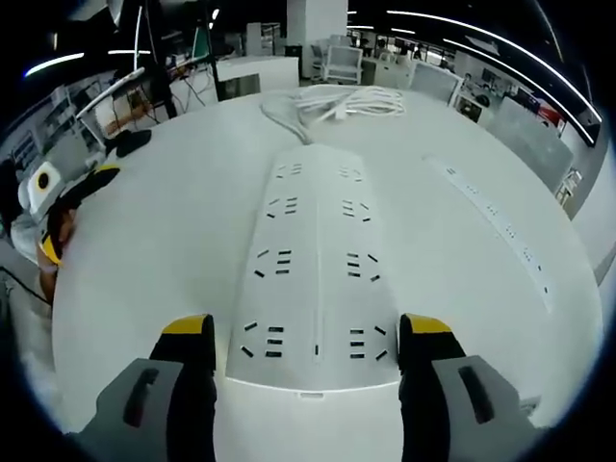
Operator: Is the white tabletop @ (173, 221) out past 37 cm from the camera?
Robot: No
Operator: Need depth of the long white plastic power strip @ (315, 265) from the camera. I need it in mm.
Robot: ~119 mm
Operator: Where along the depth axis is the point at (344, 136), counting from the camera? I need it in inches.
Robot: ~11.1 in
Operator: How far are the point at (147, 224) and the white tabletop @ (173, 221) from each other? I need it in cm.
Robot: ~3.8 cm
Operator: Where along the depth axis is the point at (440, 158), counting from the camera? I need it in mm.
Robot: ~263 mm
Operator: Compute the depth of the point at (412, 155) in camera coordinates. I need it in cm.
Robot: ~25.8 cm
